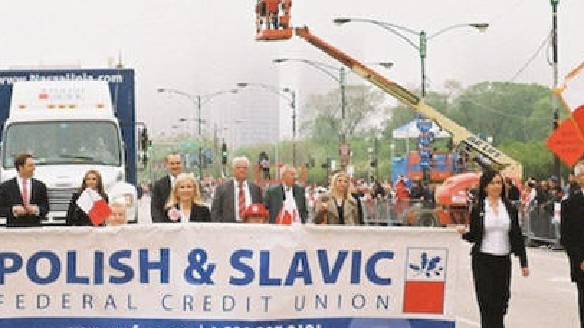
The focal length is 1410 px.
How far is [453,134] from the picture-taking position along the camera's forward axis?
148 feet

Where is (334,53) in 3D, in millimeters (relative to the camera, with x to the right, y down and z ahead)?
(1467, -3807, 48715)

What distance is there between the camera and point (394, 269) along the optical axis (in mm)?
12845

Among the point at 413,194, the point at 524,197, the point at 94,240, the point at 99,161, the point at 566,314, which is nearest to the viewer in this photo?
the point at 94,240

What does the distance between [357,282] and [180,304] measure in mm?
1612

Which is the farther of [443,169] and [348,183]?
[443,169]

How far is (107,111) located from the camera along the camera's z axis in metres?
26.2

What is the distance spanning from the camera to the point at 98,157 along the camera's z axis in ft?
85.2

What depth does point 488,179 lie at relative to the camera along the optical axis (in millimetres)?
12931

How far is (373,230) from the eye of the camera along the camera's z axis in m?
12.9

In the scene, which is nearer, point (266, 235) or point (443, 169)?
point (266, 235)

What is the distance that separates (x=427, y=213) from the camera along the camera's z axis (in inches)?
1805

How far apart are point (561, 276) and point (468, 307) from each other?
7.92m

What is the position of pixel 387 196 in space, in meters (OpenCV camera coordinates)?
(3.85, 1.30, 56.70)

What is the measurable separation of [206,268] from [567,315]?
7.36m

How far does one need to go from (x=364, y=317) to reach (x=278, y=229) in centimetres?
111

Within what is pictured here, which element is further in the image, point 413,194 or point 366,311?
point 413,194

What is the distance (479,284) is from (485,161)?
31959mm

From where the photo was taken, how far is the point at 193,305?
491 inches

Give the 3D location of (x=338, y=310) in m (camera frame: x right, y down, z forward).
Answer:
(0.42, 1.32, 12.68)

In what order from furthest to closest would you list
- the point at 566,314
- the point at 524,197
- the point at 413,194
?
the point at 413,194
the point at 524,197
the point at 566,314

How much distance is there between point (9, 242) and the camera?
12573 millimetres

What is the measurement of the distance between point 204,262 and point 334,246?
1.19 m
